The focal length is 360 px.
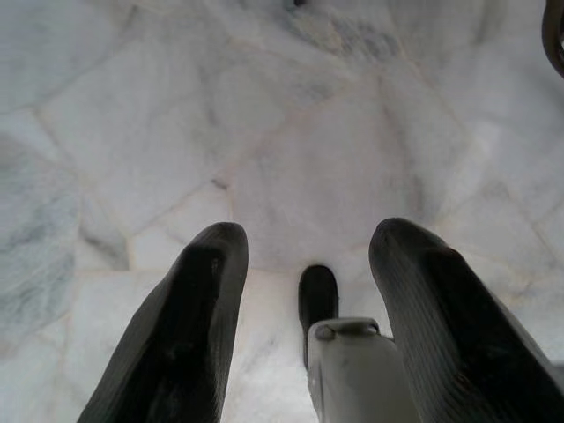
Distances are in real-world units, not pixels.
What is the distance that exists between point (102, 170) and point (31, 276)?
238mm

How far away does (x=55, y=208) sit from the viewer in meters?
0.69

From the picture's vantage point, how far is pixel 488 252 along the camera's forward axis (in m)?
0.68

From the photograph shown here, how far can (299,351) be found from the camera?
65.7 centimetres

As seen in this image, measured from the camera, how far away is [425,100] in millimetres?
710

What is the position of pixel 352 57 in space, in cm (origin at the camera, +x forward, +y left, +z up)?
(71.1, -13.3, 30.7)

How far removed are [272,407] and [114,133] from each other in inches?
23.54

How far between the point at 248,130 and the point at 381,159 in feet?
0.87

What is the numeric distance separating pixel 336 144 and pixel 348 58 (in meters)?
0.18

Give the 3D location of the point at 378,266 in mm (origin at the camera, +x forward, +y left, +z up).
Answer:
(99, -26, -15)

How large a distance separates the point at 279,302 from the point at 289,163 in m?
0.26

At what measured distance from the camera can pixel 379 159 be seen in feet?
2.28

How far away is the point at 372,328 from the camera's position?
1.077ft

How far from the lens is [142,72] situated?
0.71m

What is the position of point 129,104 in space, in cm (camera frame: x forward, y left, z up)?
(70.4, 30.7, 21.2)

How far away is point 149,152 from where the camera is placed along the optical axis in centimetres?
69.4

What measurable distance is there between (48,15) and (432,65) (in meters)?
0.84

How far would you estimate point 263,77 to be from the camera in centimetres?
70.3
